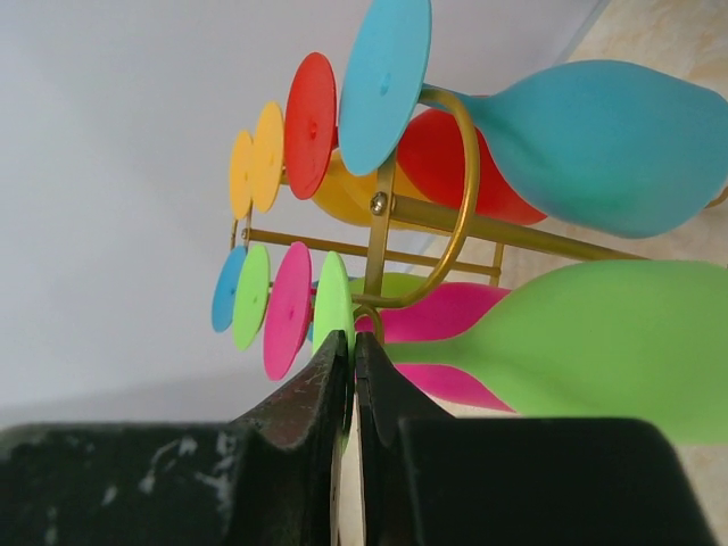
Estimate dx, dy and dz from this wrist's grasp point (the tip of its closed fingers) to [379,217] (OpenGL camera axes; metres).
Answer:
(0.010, 0.043, -0.027)

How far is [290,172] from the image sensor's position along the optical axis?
0.841 feet

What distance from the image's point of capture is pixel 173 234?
0.64 metres

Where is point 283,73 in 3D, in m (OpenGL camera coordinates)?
(-0.093, 0.235, -0.513)

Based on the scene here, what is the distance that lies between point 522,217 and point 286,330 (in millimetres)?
173

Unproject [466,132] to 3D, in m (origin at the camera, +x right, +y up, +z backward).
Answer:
(0.031, 0.044, -0.134)

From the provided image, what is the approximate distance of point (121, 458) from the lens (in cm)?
3.2

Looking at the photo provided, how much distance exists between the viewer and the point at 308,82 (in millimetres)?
234

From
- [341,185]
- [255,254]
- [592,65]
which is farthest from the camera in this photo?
[341,185]

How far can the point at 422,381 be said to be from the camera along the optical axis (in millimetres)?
256

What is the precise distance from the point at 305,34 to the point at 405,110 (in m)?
0.40

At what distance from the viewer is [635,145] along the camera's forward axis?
0.603ft

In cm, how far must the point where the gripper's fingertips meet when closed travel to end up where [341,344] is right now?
2.2

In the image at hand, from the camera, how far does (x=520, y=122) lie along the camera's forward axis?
0.19 meters

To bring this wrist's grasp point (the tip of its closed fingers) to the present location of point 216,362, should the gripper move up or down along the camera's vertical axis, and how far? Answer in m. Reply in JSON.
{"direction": "down", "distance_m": 0.151}

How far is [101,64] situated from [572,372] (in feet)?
1.76

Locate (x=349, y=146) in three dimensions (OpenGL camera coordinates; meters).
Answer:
(-0.006, 0.056, -0.190)

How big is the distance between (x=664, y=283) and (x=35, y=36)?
0.57 meters

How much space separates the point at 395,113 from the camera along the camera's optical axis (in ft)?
0.52

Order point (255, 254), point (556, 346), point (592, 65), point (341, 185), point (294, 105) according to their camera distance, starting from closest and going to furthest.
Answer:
1. point (556, 346)
2. point (592, 65)
3. point (294, 105)
4. point (255, 254)
5. point (341, 185)

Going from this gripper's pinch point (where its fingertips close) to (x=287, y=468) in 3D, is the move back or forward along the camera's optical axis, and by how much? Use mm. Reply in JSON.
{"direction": "back", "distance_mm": 106}

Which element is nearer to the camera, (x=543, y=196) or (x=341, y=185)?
(x=543, y=196)

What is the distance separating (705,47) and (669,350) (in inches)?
15.37

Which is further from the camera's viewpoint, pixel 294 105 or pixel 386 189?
pixel 294 105

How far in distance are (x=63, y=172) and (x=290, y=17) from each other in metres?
0.34

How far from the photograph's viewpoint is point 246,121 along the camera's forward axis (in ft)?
1.79
